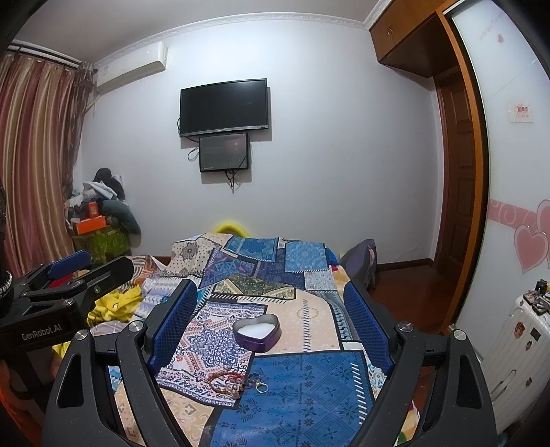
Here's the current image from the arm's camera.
Query: Less than 0.6 metres between the lens and point (440, 158)? Write 1 for yes and 0 for no.
Result: 0
Query: Less than 1 metre between the lens and point (216, 313)? Write 1 for yes and 0 for no.
Result: 1
Query: Less than 0.5 metres between the lens and point (96, 201)? Write 1 for yes and 0 for no.
Result: 0
